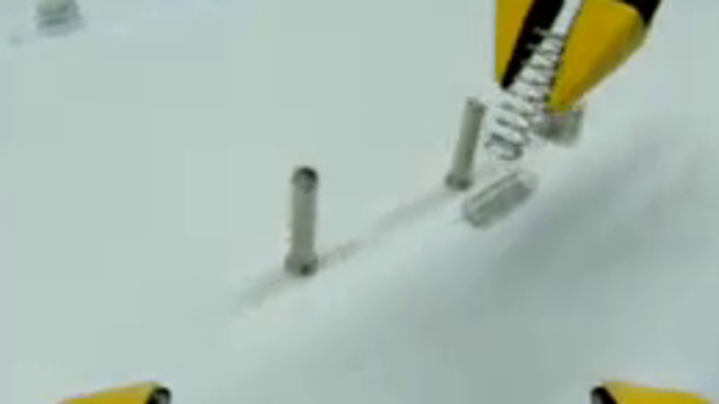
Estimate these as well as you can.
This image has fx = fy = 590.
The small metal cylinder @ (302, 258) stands 0.06 metres high.
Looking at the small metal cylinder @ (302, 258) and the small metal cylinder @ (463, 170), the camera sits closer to the small metal cylinder @ (302, 258).
